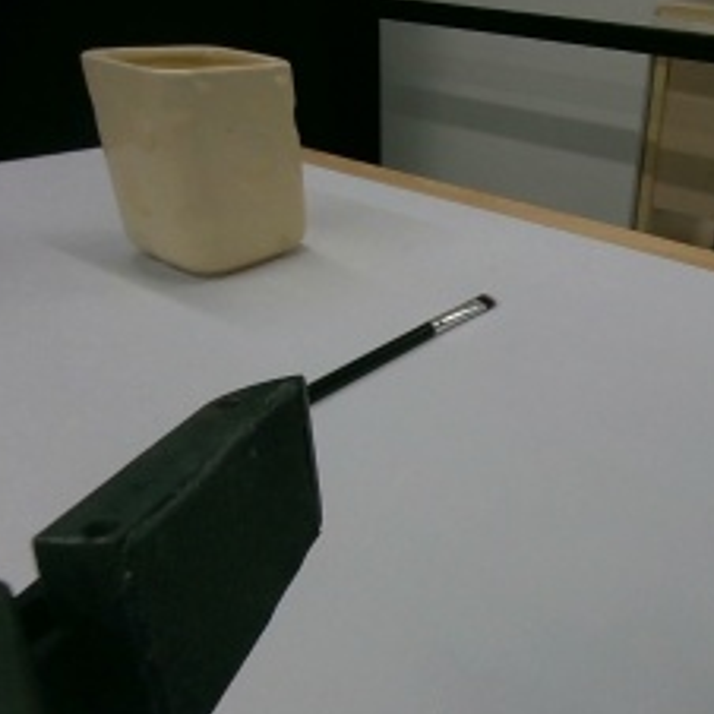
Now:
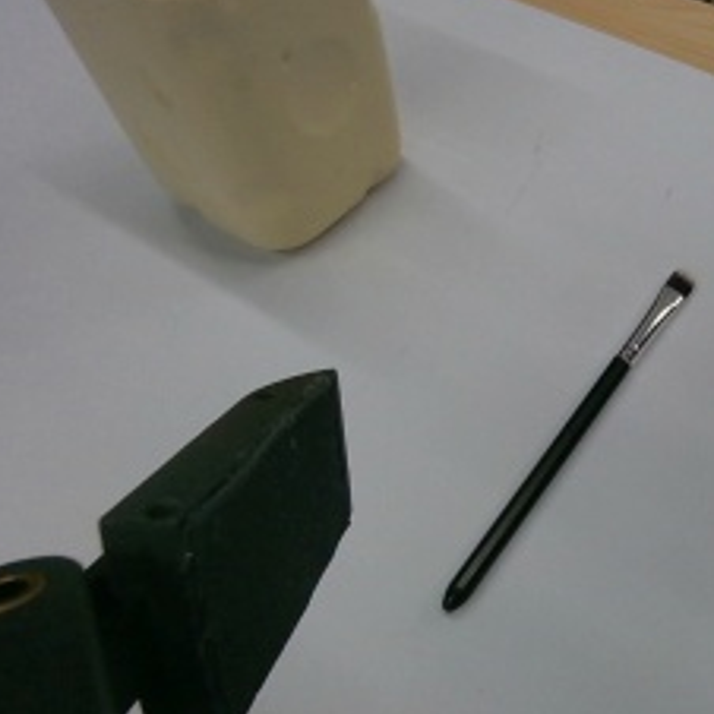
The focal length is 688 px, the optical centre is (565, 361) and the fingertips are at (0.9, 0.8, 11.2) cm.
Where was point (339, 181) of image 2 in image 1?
[254, 232]
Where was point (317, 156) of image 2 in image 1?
[241, 205]
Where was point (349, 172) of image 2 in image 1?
[263, 227]
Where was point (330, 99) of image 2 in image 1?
[255, 169]
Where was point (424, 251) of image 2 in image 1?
[308, 282]
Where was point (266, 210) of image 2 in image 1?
[199, 233]
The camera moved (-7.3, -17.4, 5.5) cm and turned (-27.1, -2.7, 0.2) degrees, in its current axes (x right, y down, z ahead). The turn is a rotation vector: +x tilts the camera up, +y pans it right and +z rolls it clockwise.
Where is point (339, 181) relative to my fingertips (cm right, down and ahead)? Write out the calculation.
In image 1: (254, 232)
Lens distortion: small
Corrected for the turn = (254, 232) rotated by (27.1, 2.7, -0.2) degrees = (223, -161)
Parallax in y = -161 − 181 = -342 px
Pixels from centre = -161 − 361 = -522 px
Depth = (focal length × move down − pixels from centre × move ahead) / parallax = (688 × (-17.4) − (-522) × 5.5) / (-342) = (-11971.2 − (-2871)) / (-342) = -9100.2 / (-342) = 26.6 cm
Right of the camera = (x − centre x) × depth / focal length = (339 − 565) × 26.6 / 688 = -8.7 cm
Down from the camera = (y − centre y) × depth / focal length = (181 − 361) × 26.6 / 688 = -7.0 cm
From the fingertips = (right, down, depth) − fingertips = (-8.7, -7.0, 26.6) − (0.9, 0.8, 11.2) = (-9.6, -7.8, 15.4) cm
If I closed now, would that point be between the fingertips? no
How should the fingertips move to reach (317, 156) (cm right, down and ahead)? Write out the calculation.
In image 1: (241, 205)
Lens distortion: small
Corrected for the turn = (241, 205) rotated by (27.1, 2.7, -0.2) degrees = (199, -202)
Parallax in y = -202 − 156 = -358 px
Pixels from centre = -202 − 361 = -563 px
Depth = (focal length × move down − pixels from centre × move ahead) / parallax = (688 × (-17.4) − (-563) × 5.5) / (-358) = (-11971.2 − (-3096.5)) / (-358) = -8874.7 / (-358) = 24.8 cm
Right of the camera = (x − centre x) × depth / focal length = (317 − 565) × 24.8 / 688 = -8.9 cm
Down from the camera = (y − centre y) × depth / focal length = (156 − 361) × 24.8 / 688 = -7.4 cm
From the fingertips = (right, down, depth) − fingertips = (-8.9, -7.4, 24.8) − (0.9, 0.8, 11.2) = (-9.8, -8.2, 13.6) cm
If I closed now, would that point be between the fingertips? no
